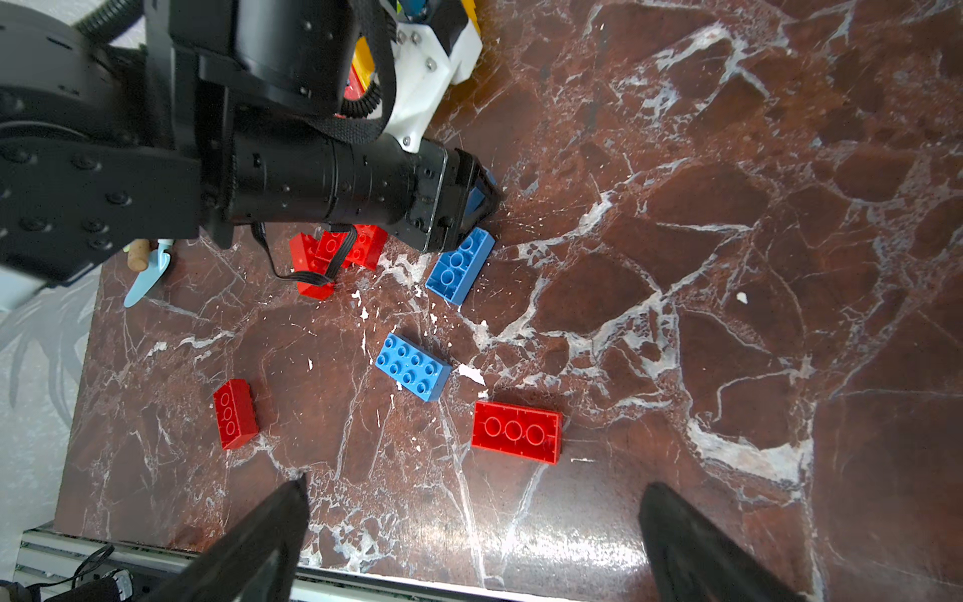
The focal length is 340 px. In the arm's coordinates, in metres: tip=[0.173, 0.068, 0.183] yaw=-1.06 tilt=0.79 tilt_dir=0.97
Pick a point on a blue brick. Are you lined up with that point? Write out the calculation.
Blue brick: pixel (403, 360)
Spot straight below the gripper: (563, 431)
Error right in the picture: about -0.136 m
Error up in the picture: about 0.048 m
Picture right, in the arm's axes = (cos(yaw), sin(yaw)) = (cos(-1.06), sin(-1.06)) = (0.489, -0.872)
Picture up, in the arm's axes = (-sin(yaw), cos(yaw)) = (0.872, 0.489)
Move = error right * picture right + error up * picture up = -0.136 * (0.489, -0.872) + 0.048 * (0.872, 0.489) = (-0.025, 0.142) m
New position = tip + move = (0.173, 0.068) + (-0.025, 0.142) = (0.148, 0.210) m
Length of the move = sqrt((-0.025)^2 + 0.142^2) = 0.144 m
Lined up (within 0.02 m)? 0.144 >= 0.02, so no
